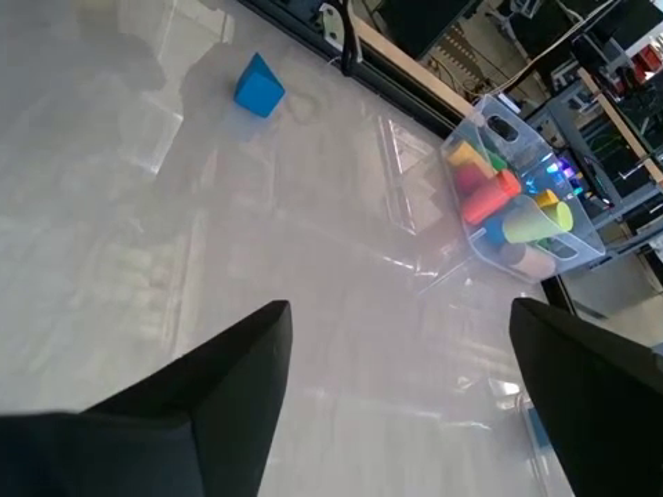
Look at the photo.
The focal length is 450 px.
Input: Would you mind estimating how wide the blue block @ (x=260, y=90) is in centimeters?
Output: Close to 3.3 centimetres.
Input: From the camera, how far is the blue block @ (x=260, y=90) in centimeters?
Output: Close to 33.4 centimetres.
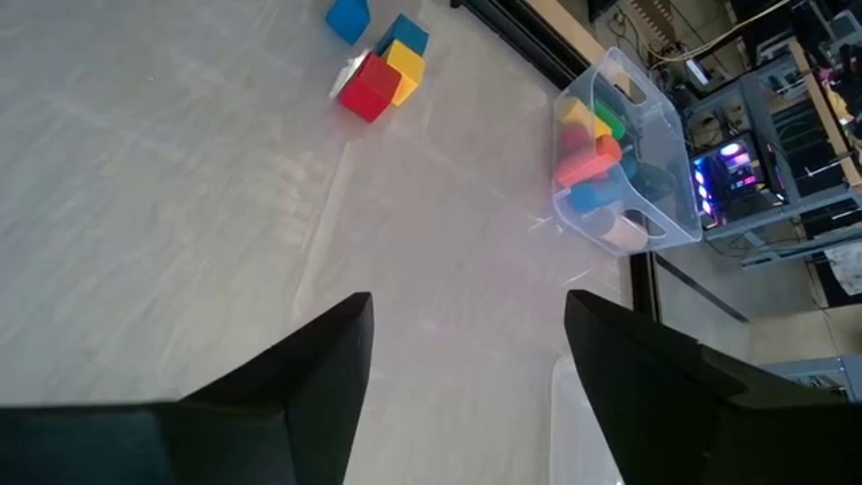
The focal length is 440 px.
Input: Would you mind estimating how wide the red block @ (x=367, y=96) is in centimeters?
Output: Close to 3.0 centimetres.
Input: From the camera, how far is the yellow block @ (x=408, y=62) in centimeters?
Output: Close to 32.8 centimetres.
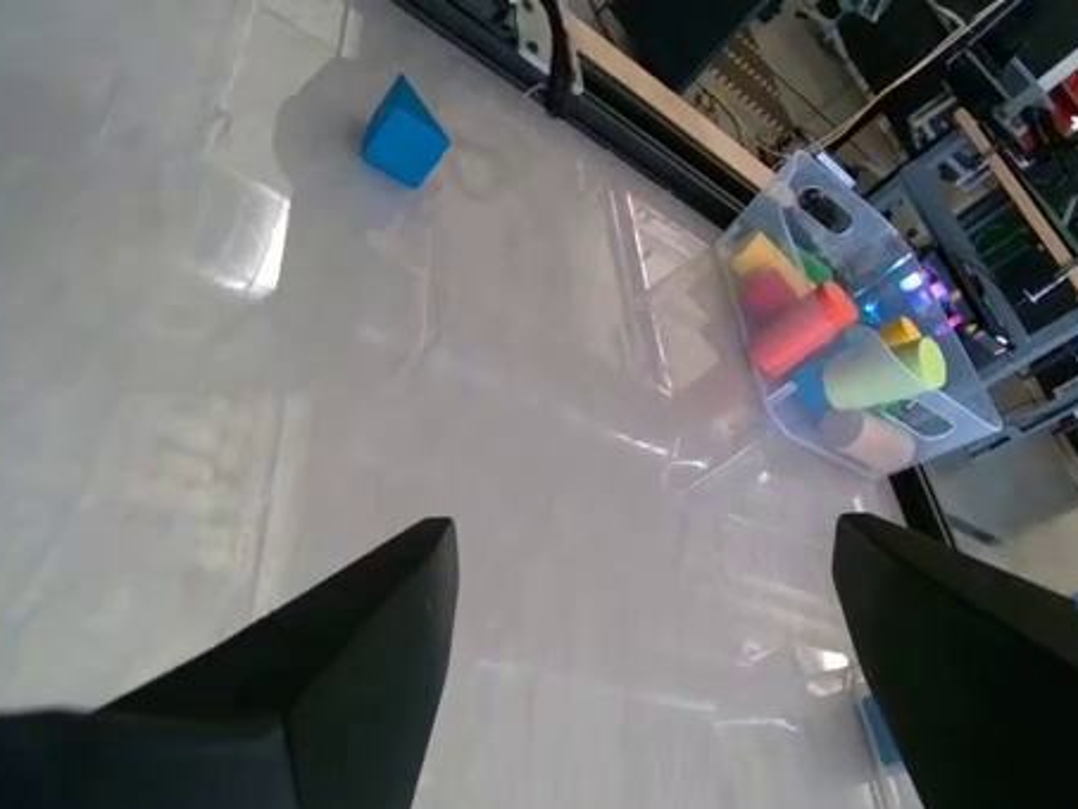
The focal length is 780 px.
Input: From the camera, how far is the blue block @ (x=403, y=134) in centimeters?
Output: Close to 32.9 centimetres.
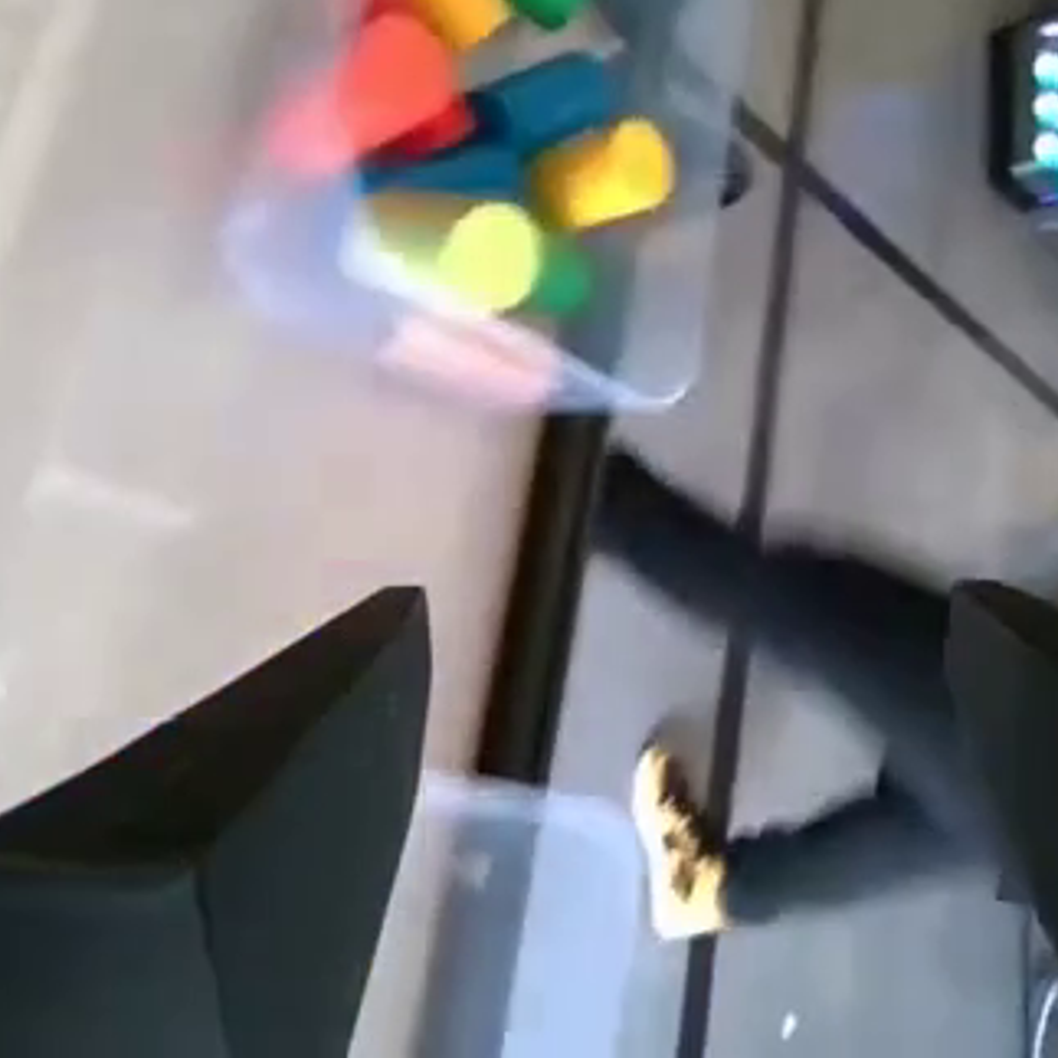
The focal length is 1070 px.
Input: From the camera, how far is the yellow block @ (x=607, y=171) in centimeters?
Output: Close to 35.6 centimetres.
